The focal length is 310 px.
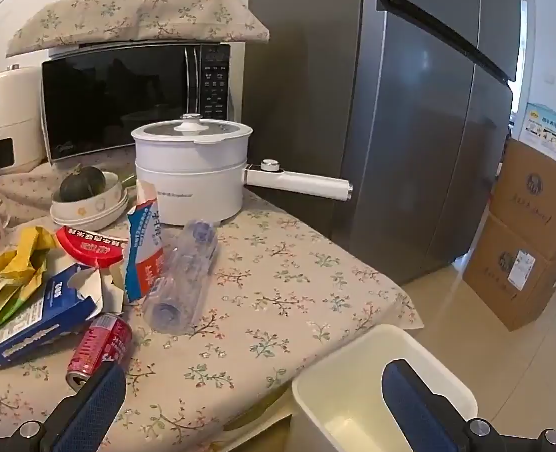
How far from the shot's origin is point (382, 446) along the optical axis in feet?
1.36

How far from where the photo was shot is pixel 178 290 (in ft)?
1.09

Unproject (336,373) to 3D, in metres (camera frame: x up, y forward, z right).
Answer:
(-0.210, 0.406, 0.089)

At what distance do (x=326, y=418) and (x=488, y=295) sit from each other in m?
0.88

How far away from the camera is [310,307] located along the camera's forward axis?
1.315 feet

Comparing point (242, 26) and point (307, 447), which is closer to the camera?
point (307, 447)

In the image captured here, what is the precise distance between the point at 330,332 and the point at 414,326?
0.19m

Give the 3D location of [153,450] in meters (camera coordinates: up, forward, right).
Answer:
(-0.206, 0.213, -0.115)

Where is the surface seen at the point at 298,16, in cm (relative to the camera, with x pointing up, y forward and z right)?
(56.1, 68.0, 6.5)

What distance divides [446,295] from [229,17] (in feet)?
3.54

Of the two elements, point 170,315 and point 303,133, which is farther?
point 303,133

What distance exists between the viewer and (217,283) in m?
0.43

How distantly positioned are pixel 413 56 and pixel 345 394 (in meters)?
0.68

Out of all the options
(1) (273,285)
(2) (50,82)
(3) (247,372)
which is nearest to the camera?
(3) (247,372)

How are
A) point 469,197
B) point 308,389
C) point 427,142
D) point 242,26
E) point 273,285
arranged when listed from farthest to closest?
1. point 469,197
2. point 427,142
3. point 242,26
4. point 273,285
5. point 308,389

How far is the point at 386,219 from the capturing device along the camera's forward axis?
734mm

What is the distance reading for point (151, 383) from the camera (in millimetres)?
267

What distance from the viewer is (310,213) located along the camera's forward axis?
0.81 m

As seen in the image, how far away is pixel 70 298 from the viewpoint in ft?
0.89

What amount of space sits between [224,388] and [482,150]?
1.07 meters

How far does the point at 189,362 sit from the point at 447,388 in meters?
0.37

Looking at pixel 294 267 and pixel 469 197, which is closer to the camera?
pixel 294 267

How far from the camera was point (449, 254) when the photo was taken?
42.53 inches
